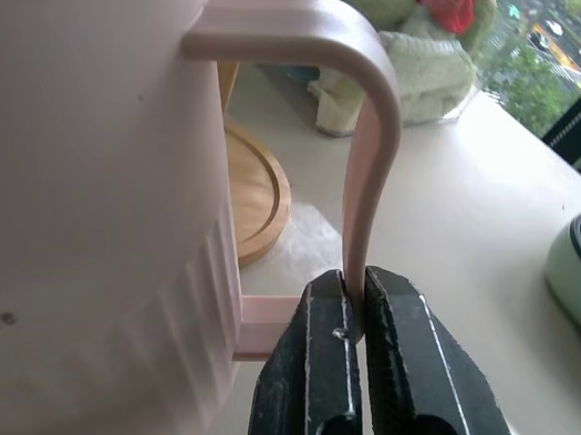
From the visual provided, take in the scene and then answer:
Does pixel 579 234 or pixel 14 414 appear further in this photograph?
pixel 579 234

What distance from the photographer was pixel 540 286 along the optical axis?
0.342 meters

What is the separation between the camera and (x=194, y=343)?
10.1 centimetres

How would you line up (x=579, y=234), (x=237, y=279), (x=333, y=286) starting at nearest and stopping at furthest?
(x=333, y=286)
(x=237, y=279)
(x=579, y=234)

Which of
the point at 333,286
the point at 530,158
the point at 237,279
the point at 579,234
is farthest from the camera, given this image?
the point at 530,158

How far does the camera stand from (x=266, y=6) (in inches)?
2.79

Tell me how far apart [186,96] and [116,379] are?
0.187 feet

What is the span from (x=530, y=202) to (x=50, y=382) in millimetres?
475

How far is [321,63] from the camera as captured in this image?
0.066m

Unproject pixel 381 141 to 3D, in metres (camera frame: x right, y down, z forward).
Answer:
(0.015, -0.012, 0.070)

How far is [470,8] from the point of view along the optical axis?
0.370 meters

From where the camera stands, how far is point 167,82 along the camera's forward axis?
0.067m

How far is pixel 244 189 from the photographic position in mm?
283

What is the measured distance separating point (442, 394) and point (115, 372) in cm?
6.2

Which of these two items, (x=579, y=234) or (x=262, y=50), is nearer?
(x=262, y=50)

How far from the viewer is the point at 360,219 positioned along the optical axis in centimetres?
7.8

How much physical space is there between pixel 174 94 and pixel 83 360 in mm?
50

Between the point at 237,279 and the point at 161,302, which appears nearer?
the point at 161,302

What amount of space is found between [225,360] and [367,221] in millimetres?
62

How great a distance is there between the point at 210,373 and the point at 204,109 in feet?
0.226

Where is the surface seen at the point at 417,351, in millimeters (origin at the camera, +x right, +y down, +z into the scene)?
(19, 20, 65)

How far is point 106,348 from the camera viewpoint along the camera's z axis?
81mm

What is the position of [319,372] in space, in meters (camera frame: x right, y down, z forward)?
(0.004, 0.023, 0.063)
